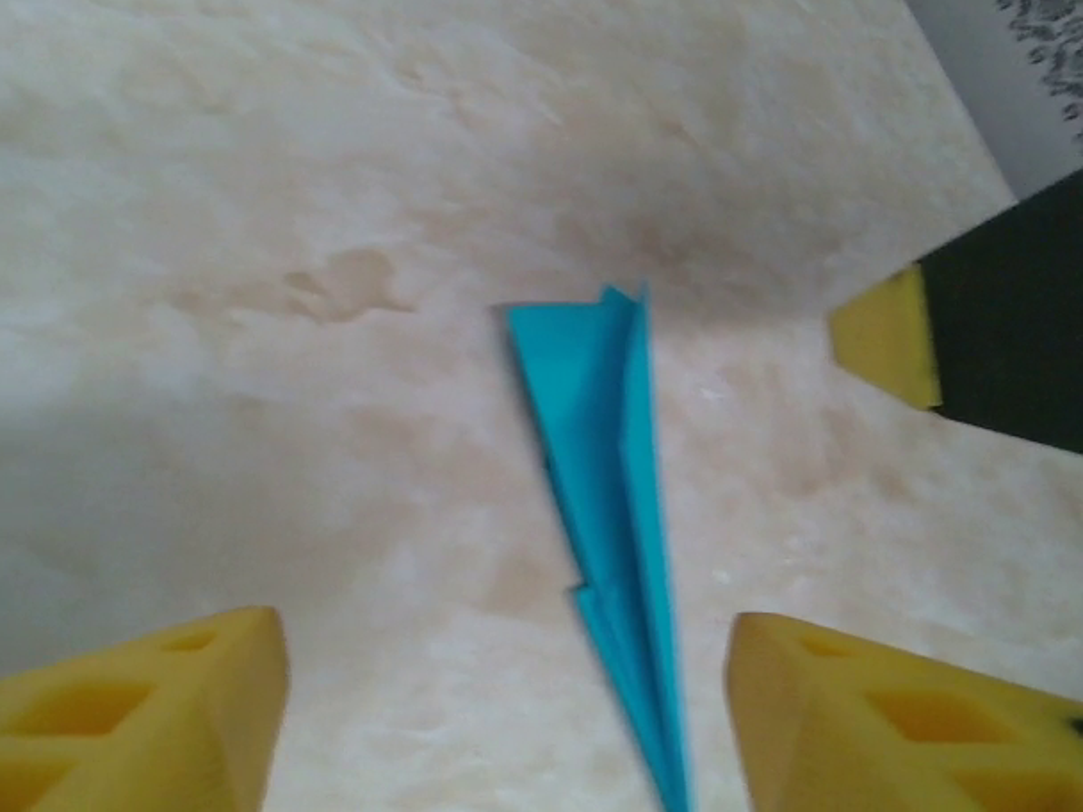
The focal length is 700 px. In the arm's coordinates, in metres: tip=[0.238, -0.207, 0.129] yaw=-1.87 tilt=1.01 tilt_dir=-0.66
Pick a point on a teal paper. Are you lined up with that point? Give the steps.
Teal paper: pixel (581, 353)
Where the gripper would land if lowered vertically: (287, 689)
Offset right in the picture: about 0.092 m
Offset up in the picture: about 0.123 m
Picture right, in the arm's axes = (cos(yaw), sin(yaw)) = (cos(-1.87), sin(-1.87)) = (-0.295, -0.956)
Picture up, in the arm's axes = (-sin(yaw), cos(yaw)) = (0.956, -0.295)
Move = offset right * picture right + offset up * picture up = 0.092 * (-0.295, -0.956) + 0.123 * (0.956, -0.295) = (0.090, -0.124) m
Target = tip + move = (0.238, -0.207) + (0.090, -0.124) = (0.328, -0.331) m
Length of the move = sqrt(0.090^2 + (-0.124)^2) = 0.153 m
Lined up (within 0.02 m)? 0.153 >= 0.02, so no
